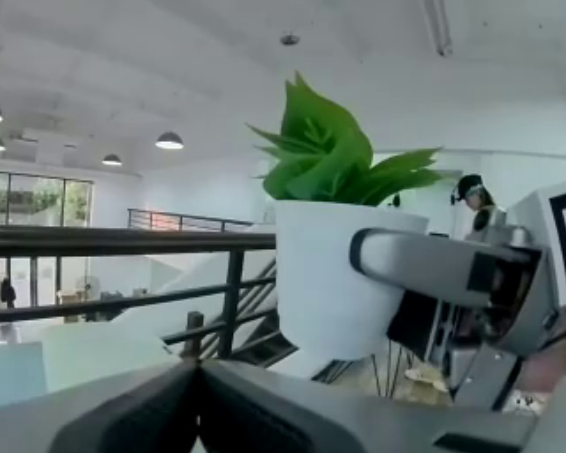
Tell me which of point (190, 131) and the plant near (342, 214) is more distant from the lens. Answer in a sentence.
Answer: It's point (190, 131).
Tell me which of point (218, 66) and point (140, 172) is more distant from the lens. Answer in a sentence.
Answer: It's point (140, 172).
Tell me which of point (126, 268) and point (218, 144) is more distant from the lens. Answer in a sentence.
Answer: It's point (126, 268).
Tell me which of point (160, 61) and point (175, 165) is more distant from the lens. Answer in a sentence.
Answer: It's point (175, 165).
